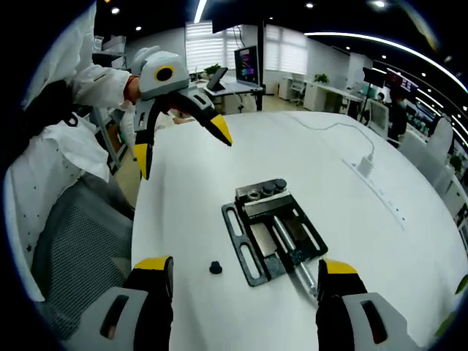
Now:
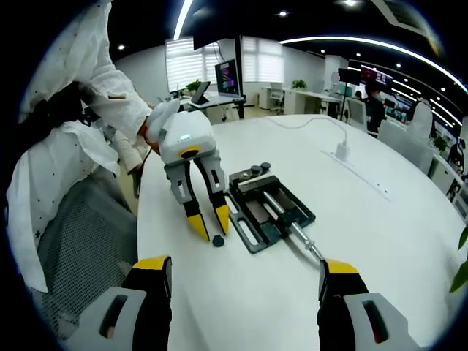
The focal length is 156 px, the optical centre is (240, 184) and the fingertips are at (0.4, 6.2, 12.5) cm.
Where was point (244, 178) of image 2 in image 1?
[253, 197]
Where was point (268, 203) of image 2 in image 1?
[277, 230]
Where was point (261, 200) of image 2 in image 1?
[270, 224]
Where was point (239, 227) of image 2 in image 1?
[241, 254]
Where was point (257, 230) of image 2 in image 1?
[261, 262]
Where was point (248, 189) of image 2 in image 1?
[256, 213]
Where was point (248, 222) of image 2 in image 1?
[252, 249]
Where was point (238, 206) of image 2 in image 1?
[243, 227]
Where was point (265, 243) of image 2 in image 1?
[267, 278]
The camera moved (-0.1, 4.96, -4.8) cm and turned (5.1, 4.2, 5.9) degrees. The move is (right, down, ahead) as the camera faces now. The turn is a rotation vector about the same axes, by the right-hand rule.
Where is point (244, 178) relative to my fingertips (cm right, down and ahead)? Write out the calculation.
Same point in image 1: (253, 197)
Lens distortion: small
Corrected for the turn = (253, 197) rotated by (-5.1, -4.2, -5.9) degrees = (244, 210)
Parallax in y = 210 − 178 = 32 px
Pixels from centre = 210 − 184 = 26 px
Depth = (focal length × move down − pixels from centre × move ahead) ÷ parallax = (156 × 4.96 − 26 × (-4.8)) ÷ 32 = (773.76 − (-124.8)) ÷ 32 = 898.56 ÷ 32 = 28.1 cm
Right of the camera = (x − centre x) × depth ÷ focal length = (244 − 240) × 28.1 ÷ 156 = 0.7 cm
Down from the camera = (y − centre y) × depth ÷ focal length = (178 − 184) × 28.1 ÷ 156 = -1.1 cm
From the fingertips = (right, down, depth) − fingertips = (0.7, -1.1, 28.1) − (0.4, 6.2, 12.5) = (0.3, -7.3, 15.6) cm
Between the fingers? no
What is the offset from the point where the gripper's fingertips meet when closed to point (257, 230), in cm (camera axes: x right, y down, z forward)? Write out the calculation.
Same point in image 1: (261, 262)
Lens distortion: too large to triangulate
Depth ≈ 23.5 cm
Right of the camera ≈ 2.7 cm
Down from the camera ≈ 7.2 cm
From the fingertips = (right, down, depth) − fingertips = (2.7, 7.2, 23.5) − (0.4, 6.2, 12.5) = (2.3, 1.0, 11.0) cm
Between the fingers? no
